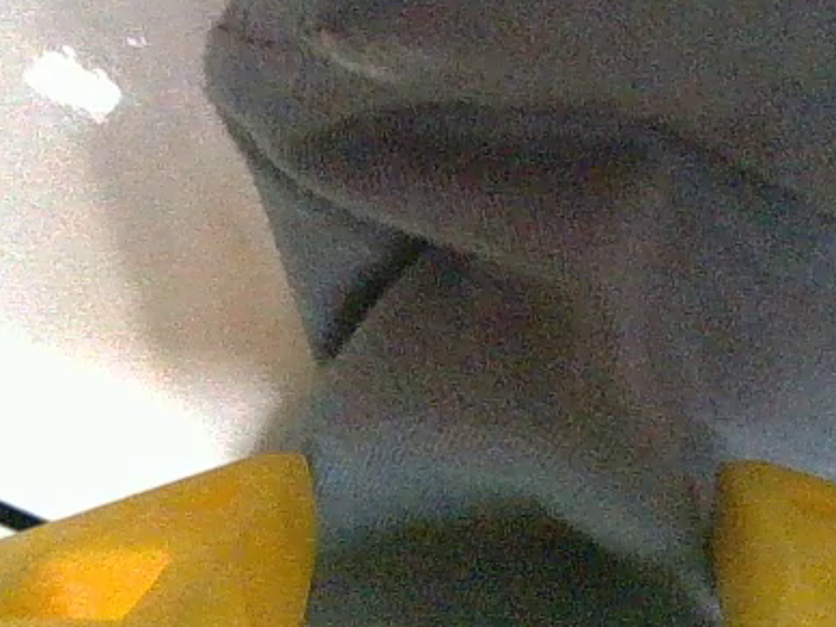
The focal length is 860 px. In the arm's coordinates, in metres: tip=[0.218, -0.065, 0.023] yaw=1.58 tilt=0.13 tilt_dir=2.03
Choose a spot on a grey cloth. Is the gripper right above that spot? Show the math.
Grey cloth: pixel (703, 48)
Where the gripper would land: (512, 498)
Offset right in the image ≈ 0.020 m
Offset up in the image ≈ 0.048 m
Image right, in the arm's axes = (cos(yaw), sin(yaw)) = (cos(1.58), sin(1.58)) = (-0.009, 1.000)
Image up, in the arm's axes = (-sin(yaw), cos(yaw)) = (-1.000, -0.009)
Move = offset right · image right + offset up · image up = 0.020 · (-0.009, 1.000) + 0.048 · (-1.000, -0.009) = (-0.048, 0.020) m
New position = tip + move = (0.218, -0.065) + (-0.048, 0.020) = (0.170, -0.045) m
Distance to move = √((-0.048)² + 0.020²) = 0.052 m
Lined up (within 0.02 m)? 0.052 ≥ 0.02, so no
